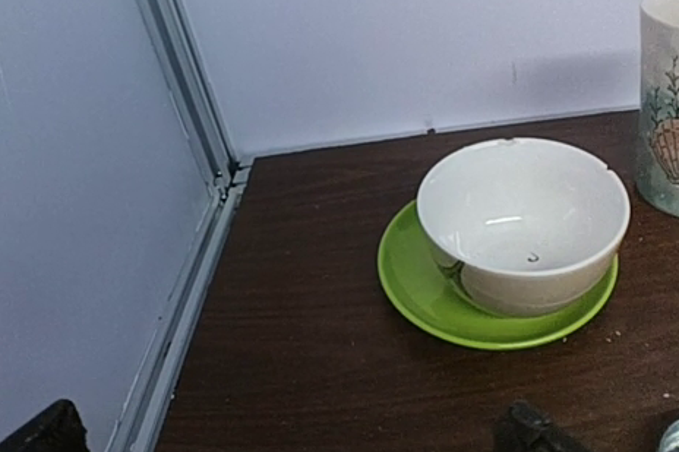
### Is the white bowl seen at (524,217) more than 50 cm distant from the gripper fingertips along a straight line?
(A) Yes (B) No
(B) No

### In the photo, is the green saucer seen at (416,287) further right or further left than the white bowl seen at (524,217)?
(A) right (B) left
(B) left

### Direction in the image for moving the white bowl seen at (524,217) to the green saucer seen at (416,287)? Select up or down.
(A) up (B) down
(B) down

